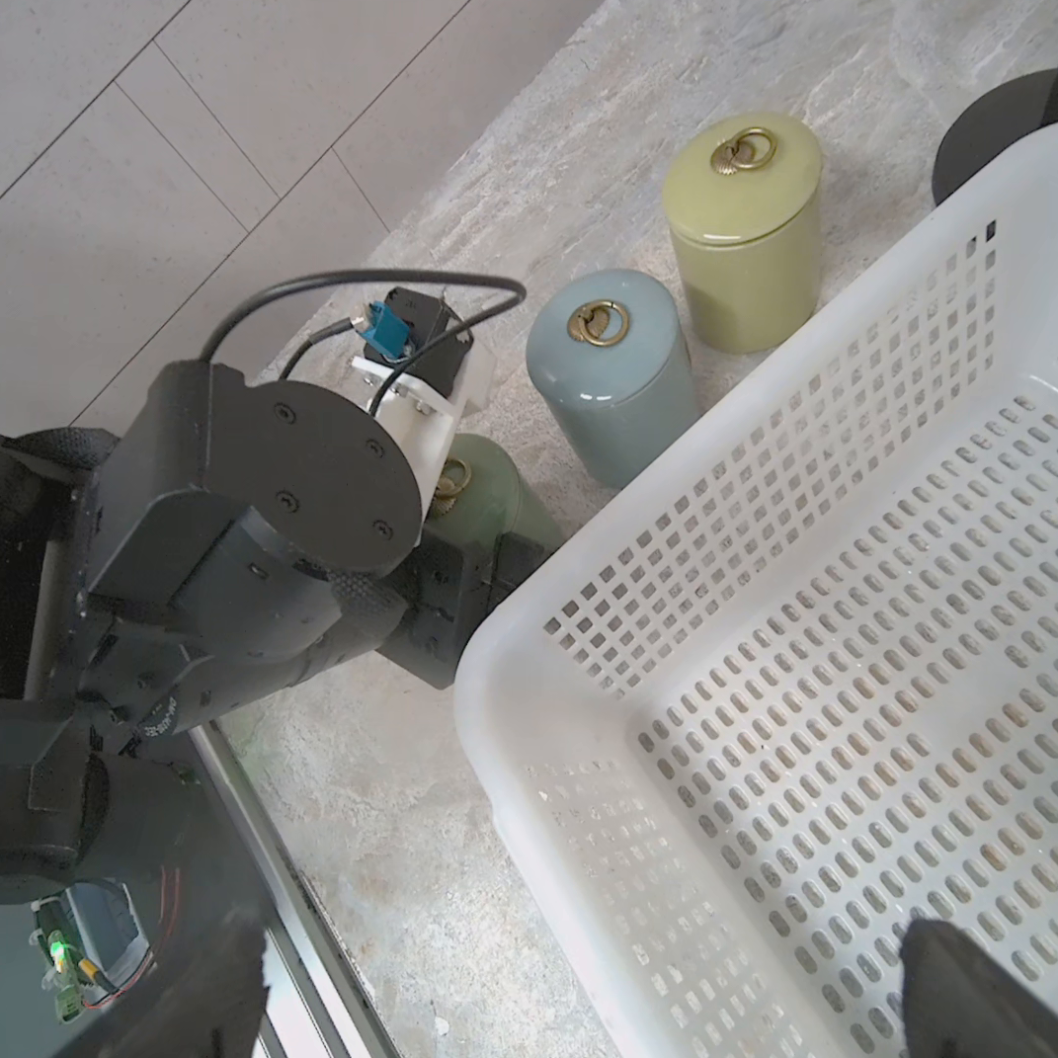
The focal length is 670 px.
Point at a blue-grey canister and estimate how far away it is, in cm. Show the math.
Pixel: (610, 367)
Edge pixels: (552, 412), (681, 333)
Size in pixels = √((681 − 552)² + (412 − 333)²) = 151 px
Actual size ≈ 7.2 cm
Distance = focal length × actual size / size in pixels = 670 × 7.2 / 151 = 31.9 cm
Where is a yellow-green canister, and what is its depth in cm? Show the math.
Pixel: (741, 178)
Edge pixels: (672, 232), (820, 232)
Size in pixels = 820 − 672 = 148 px
Actual size ≈ 7.4 cm
Distance = focal length × actual size / size in pixels = 670 × 7.4 / 148 = 33.5 cm
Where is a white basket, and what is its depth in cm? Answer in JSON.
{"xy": [1051, 635], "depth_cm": 29.7}
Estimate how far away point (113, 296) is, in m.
0.538
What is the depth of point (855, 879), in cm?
29.0
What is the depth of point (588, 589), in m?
0.276
